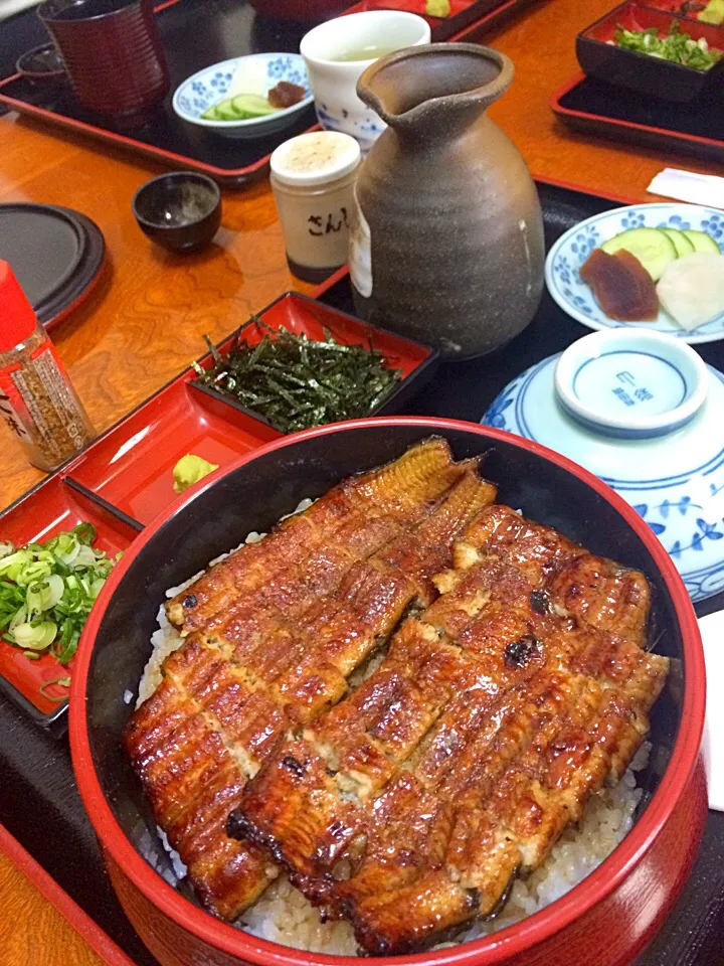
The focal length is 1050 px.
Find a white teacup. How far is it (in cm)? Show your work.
Location: (349, 71)
Endpoints: (324, 127), (382, 10)
Span in the image = √((382 − 324)² + (127 − 10)²) = 131 px
True span ≈ 6.9 cm
Depth = focal length × true span ÷ span in the image = 1050 × 6.9 ÷ 131 = 55.3 cm
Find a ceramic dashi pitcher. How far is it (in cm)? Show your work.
Location: (445, 206)
Endpoints: (430, 46), (458, 357)
Span in the image = √((458 − 430)² + (357 − 46)²) = 312 px
True span ≈ 12.9 cm
Depth = focal length × true span ÷ span in the image = 1050 × 12.9 ÷ 312 = 43.4 cm
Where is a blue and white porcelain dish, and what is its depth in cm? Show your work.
Location: (242, 83)
Endpoints: (173, 106), (308, 78)
Span in the image = √((308 − 173)² + (106 − 78)²) = 138 px
True span ≈ 9.2 cm
Depth = focal length × true span ÷ span in the image = 1050 × 9.2 ÷ 138 = 70.0 cm
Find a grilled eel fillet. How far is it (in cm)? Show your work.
Location: (290, 650)
Endpoints: (165, 827), (434, 441)
Span in the image = √((434 − 165)² + (827 − 441)²) = 470 px
True span ≈ 15.4 cm
Depth = focal length × true span ÷ span in the image = 1050 × 15.4 ÷ 470 = 34.4 cm
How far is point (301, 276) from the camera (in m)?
0.563
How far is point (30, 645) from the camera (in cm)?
41.1
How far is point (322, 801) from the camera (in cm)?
31.1
